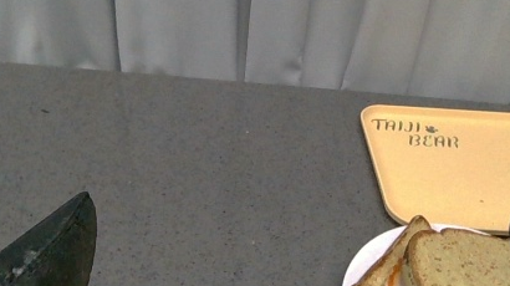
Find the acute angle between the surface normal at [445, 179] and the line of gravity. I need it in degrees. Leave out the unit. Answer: 1
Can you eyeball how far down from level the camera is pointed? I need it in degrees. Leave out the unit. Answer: 35
